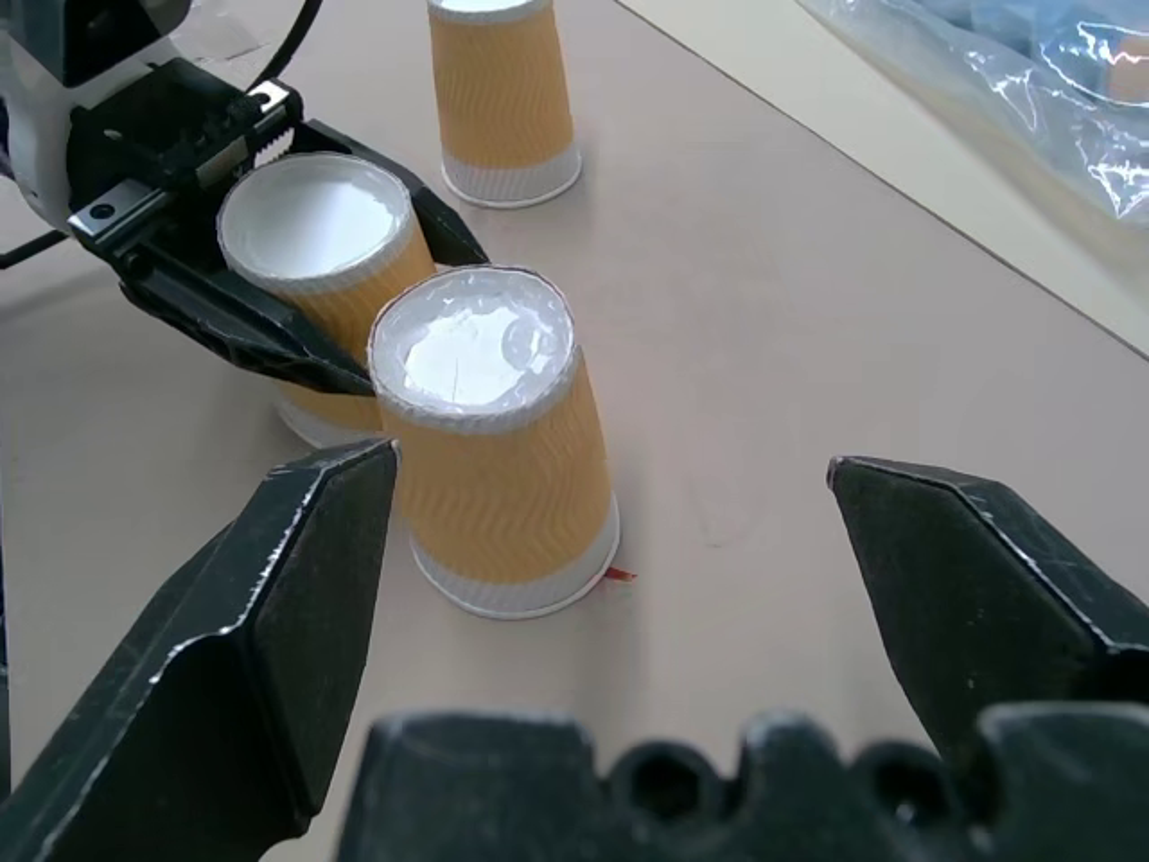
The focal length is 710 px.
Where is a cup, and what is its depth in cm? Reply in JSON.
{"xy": [480, 378], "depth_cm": 17.2}
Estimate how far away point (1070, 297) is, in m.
0.294
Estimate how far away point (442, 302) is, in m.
0.186
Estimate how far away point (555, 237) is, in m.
0.333
